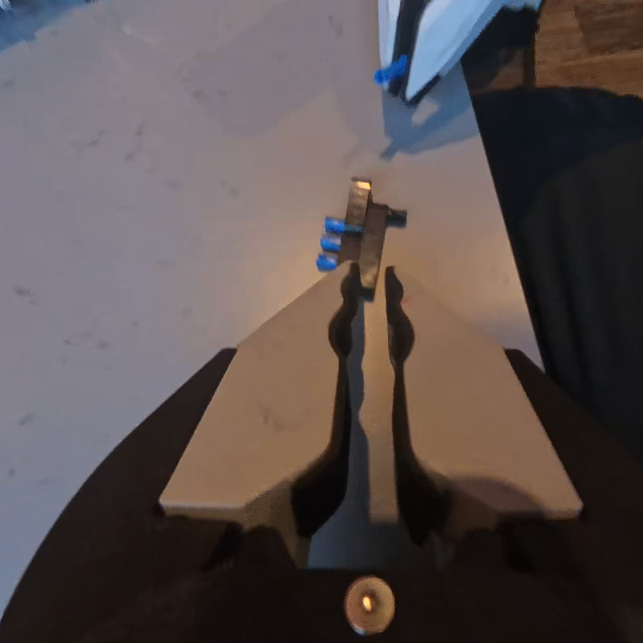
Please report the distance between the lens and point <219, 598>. about 53 millimetres
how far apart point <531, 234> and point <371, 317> about 160 millimetres
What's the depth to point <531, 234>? about 258 millimetres
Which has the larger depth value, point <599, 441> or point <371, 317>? point <371, 317>
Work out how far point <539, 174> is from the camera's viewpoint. about 264 millimetres
